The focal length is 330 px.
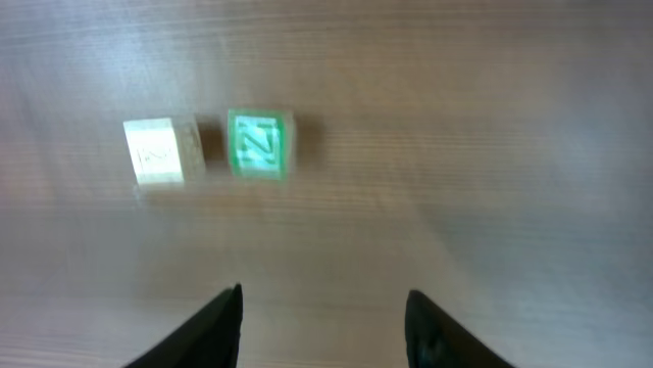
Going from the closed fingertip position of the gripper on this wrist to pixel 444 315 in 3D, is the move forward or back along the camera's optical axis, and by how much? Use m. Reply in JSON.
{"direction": "back", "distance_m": 0.019}

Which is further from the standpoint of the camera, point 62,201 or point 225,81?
point 62,201

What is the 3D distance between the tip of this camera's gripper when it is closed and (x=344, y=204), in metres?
0.12

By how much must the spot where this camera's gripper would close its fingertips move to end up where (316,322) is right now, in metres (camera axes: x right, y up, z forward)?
(-0.004, -0.065, 0.144)

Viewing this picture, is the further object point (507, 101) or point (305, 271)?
point (305, 271)

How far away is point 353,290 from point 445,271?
63 mm

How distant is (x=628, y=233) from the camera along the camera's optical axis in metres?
0.20

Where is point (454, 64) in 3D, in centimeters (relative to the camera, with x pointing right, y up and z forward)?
(7.4, 6.6, 18.4)

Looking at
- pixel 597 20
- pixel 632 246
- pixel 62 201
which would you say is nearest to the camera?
pixel 597 20

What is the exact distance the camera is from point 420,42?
182mm

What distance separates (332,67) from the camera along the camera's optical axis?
0.624 ft

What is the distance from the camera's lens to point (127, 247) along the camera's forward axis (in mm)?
235

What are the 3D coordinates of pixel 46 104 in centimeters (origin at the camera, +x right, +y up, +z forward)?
(-17.9, 5.1, 21.1)

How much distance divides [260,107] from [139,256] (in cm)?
14.0

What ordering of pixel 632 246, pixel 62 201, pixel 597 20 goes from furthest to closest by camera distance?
pixel 62 201 → pixel 632 246 → pixel 597 20

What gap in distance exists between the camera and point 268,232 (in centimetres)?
22.2

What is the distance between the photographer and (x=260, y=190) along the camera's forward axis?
21.5cm

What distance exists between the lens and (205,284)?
9.35 inches

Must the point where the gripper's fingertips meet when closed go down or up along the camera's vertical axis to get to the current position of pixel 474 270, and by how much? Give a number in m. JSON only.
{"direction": "down", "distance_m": 0.022}

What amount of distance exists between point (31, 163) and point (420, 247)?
0.883 ft

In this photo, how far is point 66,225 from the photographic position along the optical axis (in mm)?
234

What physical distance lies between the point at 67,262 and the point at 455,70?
29.6 centimetres

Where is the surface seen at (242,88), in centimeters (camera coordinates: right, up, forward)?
(-4.8, 5.7, 19.8)

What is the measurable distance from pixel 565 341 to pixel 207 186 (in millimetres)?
266

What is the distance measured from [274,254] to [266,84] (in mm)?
111

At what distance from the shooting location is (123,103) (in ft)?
0.68

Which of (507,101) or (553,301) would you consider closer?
(507,101)
